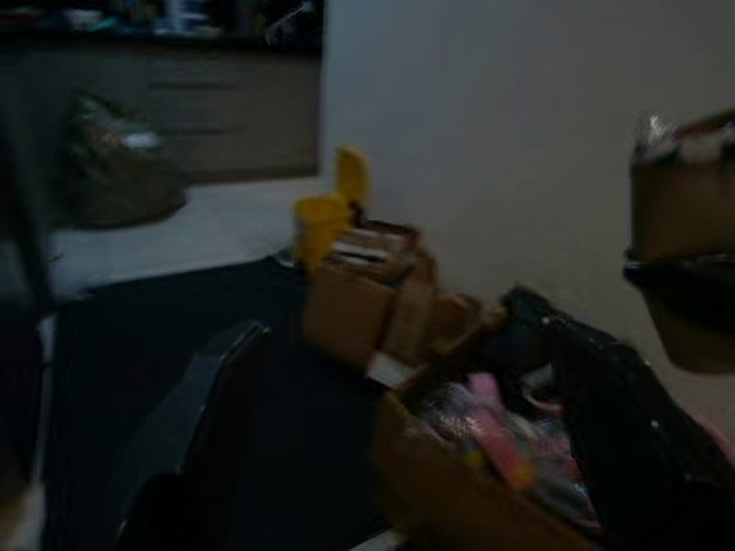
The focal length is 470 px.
> please estimate depth for point <252, 343>
(in inches) Roughly is fine. Answer in JSON.
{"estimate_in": 4}
> Work out how far point <487, 423> is from the camera's viewpoint. (in inches) Roughly is fine. Answer in JSON.
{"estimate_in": 26}
> Find the depth of point <594, 442>. (in inches) Roughly is fine. Answer in JSON.
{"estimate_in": 3}
> So how far away from us is point <666, 479> in this picture? (in inches) Roughly is fine. Answer in JSON.
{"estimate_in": 3}
> What is the distance between the camera and point <49, 382>? (in inches) Roughly is fine. Answer in JSON.
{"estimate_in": 42}
> Depth estimate for point <517, 429>, please. (in inches) Roughly is fine. Answer in JSON.
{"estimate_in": 27}
> How far is point <546, 423> from me, looking through this camera? (in inches) Roughly is fine. Answer in JSON.
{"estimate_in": 28}
